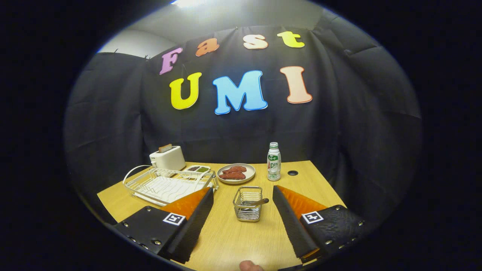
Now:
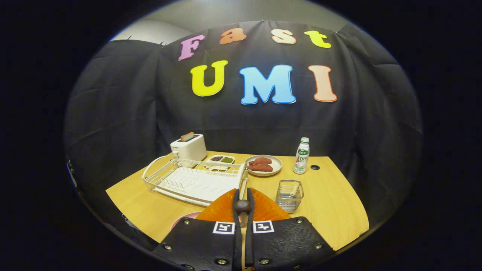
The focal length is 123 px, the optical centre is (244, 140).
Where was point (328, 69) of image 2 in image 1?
[301, 69]
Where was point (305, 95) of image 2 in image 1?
[278, 99]
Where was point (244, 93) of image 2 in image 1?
[217, 104]
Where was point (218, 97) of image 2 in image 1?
[195, 109]
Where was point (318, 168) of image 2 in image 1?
[297, 173]
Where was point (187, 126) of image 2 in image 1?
[168, 139]
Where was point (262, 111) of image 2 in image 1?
[235, 119]
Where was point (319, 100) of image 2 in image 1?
[293, 102]
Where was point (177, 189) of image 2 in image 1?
[150, 194]
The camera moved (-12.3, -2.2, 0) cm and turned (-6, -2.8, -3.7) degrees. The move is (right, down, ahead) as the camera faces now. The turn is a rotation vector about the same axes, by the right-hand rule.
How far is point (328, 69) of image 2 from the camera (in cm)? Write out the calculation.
Match in image 1: (301, 69)
Lens distortion: too large to triangulate
Depth by eye: about 54.5 cm
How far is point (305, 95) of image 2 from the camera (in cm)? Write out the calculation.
Match in image 1: (278, 99)
Lens distortion: too large to triangulate
Depth by eye: about 66.1 cm
